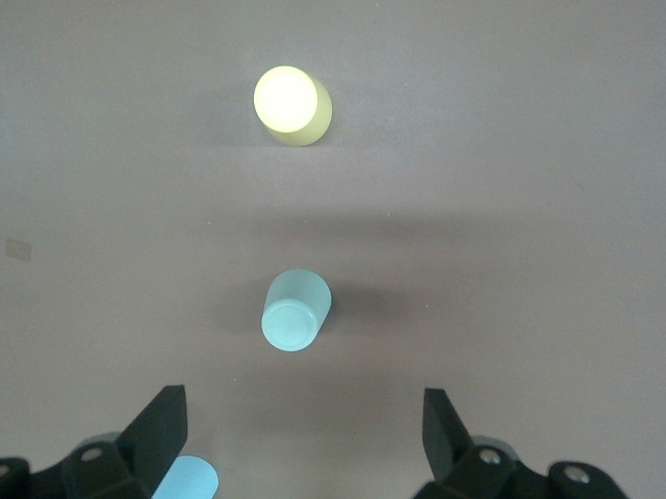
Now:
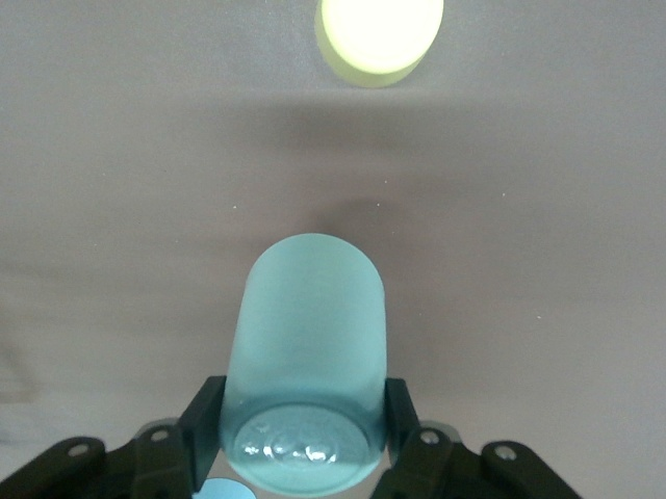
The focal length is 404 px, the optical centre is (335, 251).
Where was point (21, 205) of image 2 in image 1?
[66, 221]
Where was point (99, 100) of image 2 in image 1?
[127, 153]
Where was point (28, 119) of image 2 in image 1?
[81, 165]
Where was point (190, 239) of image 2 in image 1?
[178, 246]
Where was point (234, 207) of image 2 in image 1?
[209, 223]
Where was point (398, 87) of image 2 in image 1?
[313, 146]
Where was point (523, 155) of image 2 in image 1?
[398, 188]
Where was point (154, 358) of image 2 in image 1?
[145, 340]
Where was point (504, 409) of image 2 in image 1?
[412, 386]
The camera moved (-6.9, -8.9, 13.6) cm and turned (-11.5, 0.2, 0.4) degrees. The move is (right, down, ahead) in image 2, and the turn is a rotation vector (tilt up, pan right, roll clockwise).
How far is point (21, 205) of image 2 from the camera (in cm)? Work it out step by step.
Match in image 1: (66, 221)
Lens distortion: small
Corrected for the turn = (66, 221) rotated by (11.5, -0.2, -0.4) degrees = (54, 139)
Parallax in y = 139 - 205 = -66 px
Pixels from centre = 139 - 251 = -112 px
Depth = (focal length * move down - pixels from centre * move ahead) / parallax = (404 * (-8.9) - (-112) * 13.6) / (-66) = (-3595.6 - (-1523.2)) / (-66) = -2072.4 / (-66) = 31.4 cm
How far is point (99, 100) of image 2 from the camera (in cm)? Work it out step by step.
Match in image 1: (127, 153)
Lens distortion: small
Corrected for the turn = (127, 153) rotated by (11.5, -0.2, -0.4) degrees = (109, 63)
Parallax in y = 63 - 100 = -37 px
Pixels from centre = 63 - 251 = -188 px
Depth = (focal length * move down - pixels from centre * move ahead) / parallax = (404 * (-8.9) - (-188) * 13.6) / (-37) = (-3595.6 - (-2556.8)) / (-37) = -1038.8 / (-37) = 28.1 cm
